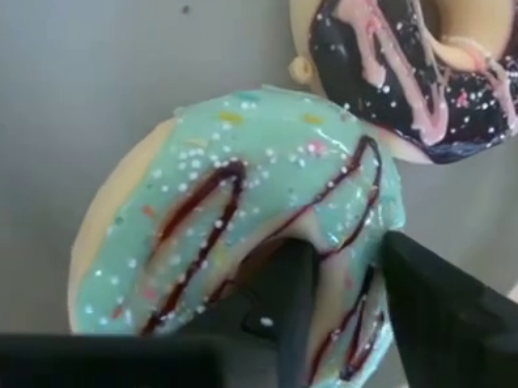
- Relative to the gripper, how far over to the left or right is the small grey plate at 43,101?
- left 7.3 cm
- how much sideways and how much vertical for the gripper to target the chocolate-frosted donut at 441,52
- right 2.5 cm / up 5.1 cm
- What left-right shift would put the TCP in line with the green-frosted donut at 240,235?
- left 2.3 cm
